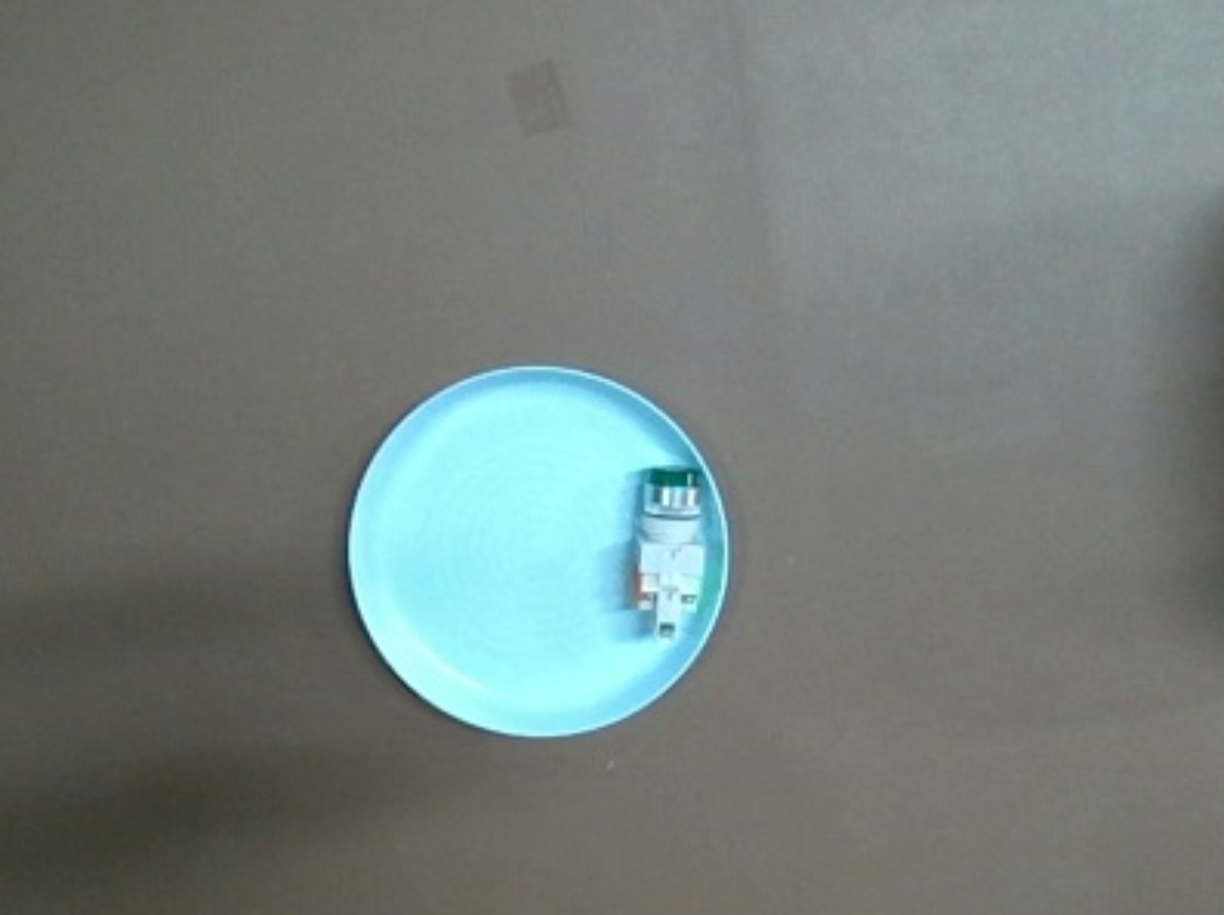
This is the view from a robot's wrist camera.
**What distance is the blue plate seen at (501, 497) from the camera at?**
59.2 centimetres

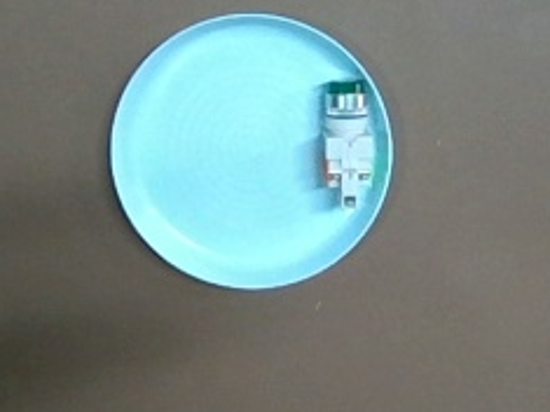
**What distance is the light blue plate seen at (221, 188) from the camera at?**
61.5 centimetres

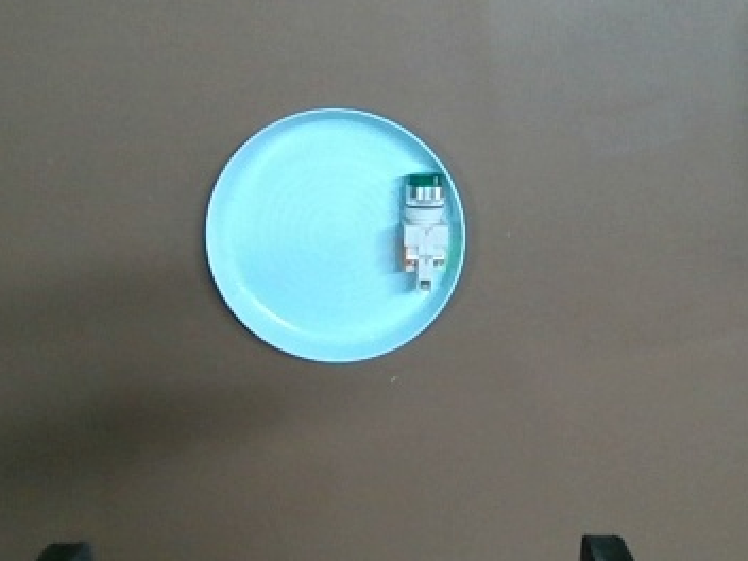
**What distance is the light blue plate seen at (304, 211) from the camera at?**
59.8 centimetres

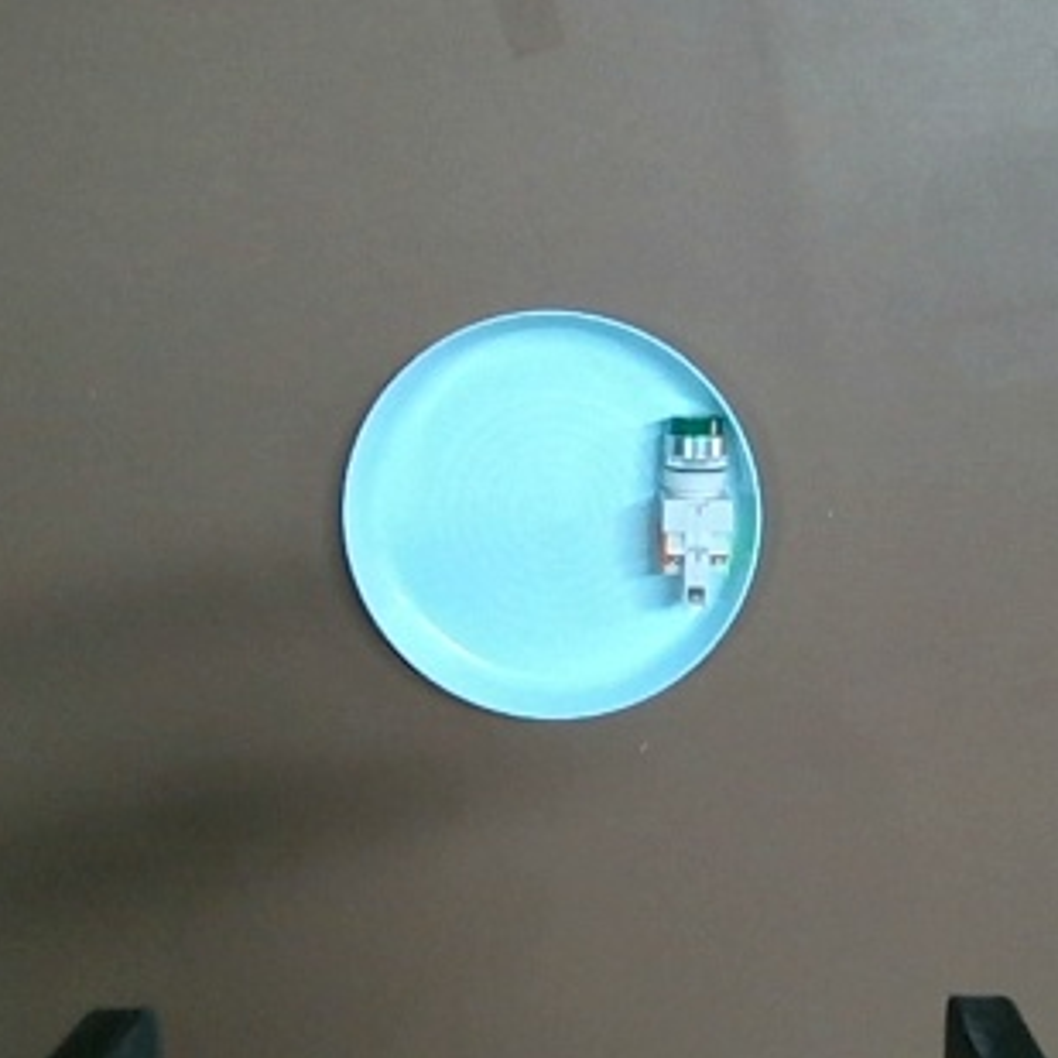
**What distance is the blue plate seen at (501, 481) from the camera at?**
59.9 centimetres

